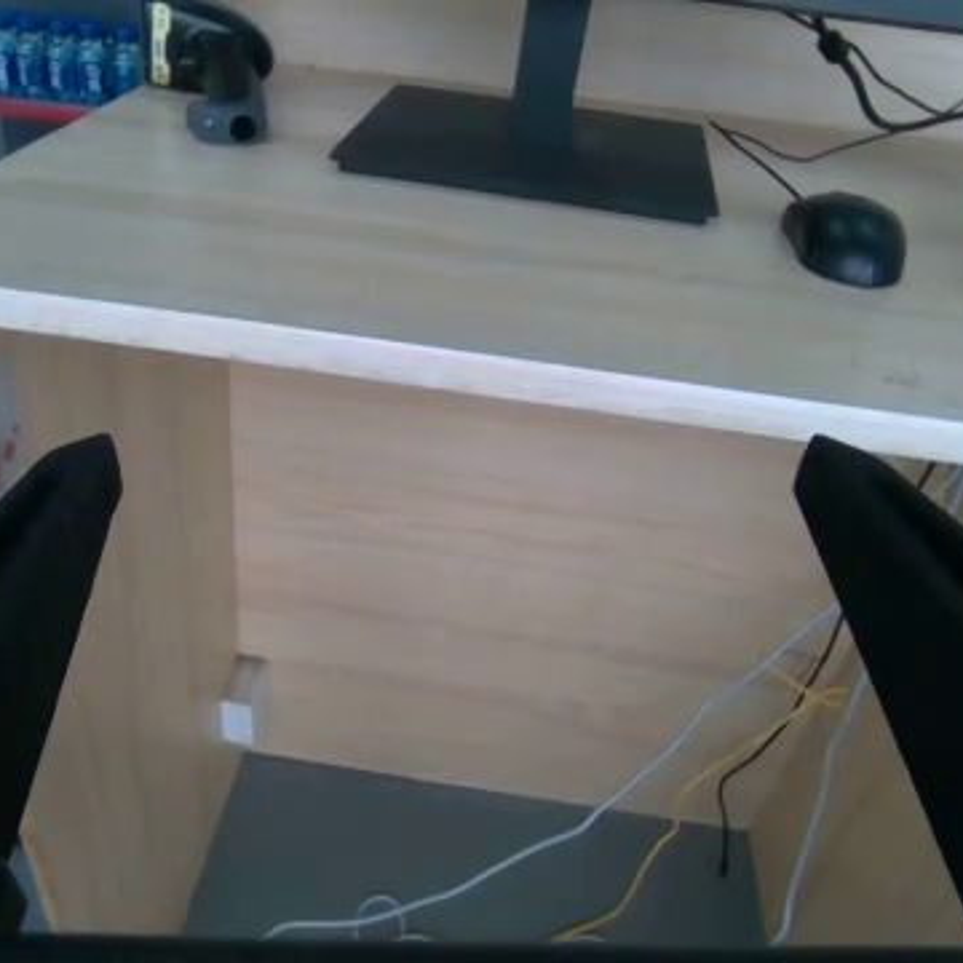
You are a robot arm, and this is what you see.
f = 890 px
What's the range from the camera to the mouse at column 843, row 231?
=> 17.8 inches.
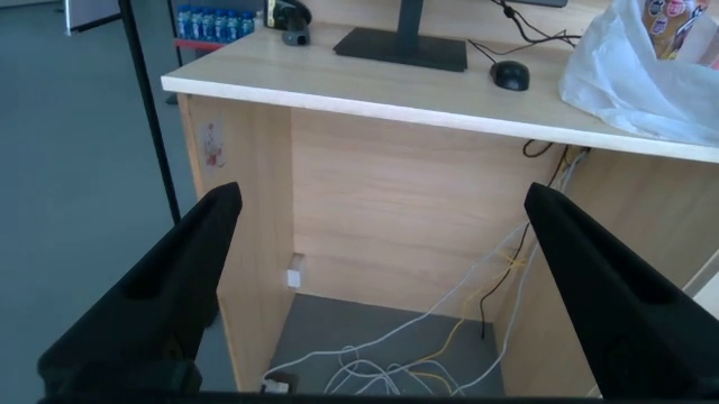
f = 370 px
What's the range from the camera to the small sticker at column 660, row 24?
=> 19.1 inches.
